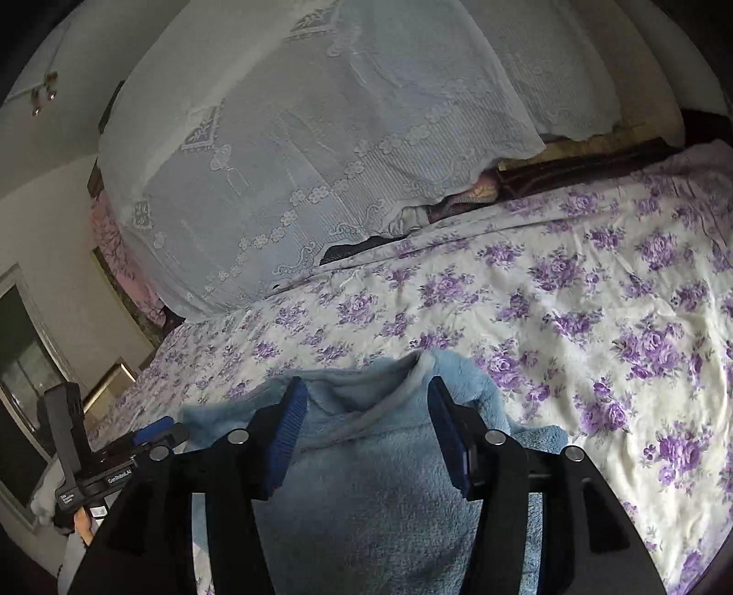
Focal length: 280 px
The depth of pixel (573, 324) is 215 millimeters.
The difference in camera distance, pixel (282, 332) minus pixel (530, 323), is 275 millimeters.
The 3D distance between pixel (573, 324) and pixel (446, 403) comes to 200 millimeters.
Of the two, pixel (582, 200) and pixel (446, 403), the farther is pixel (582, 200).
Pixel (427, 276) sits 407 millimeters from the camera.
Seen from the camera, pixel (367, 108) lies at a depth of 468 millimeters.
